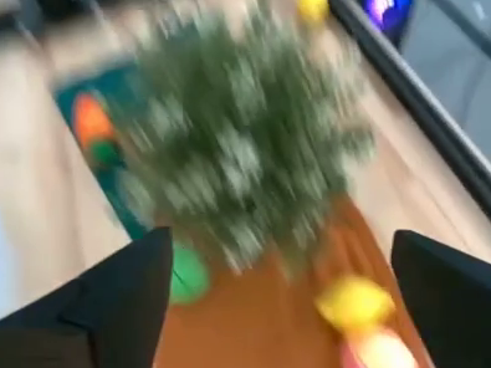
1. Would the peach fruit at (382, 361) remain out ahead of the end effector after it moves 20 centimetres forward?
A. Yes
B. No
B
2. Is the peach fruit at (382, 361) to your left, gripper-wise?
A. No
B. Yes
A
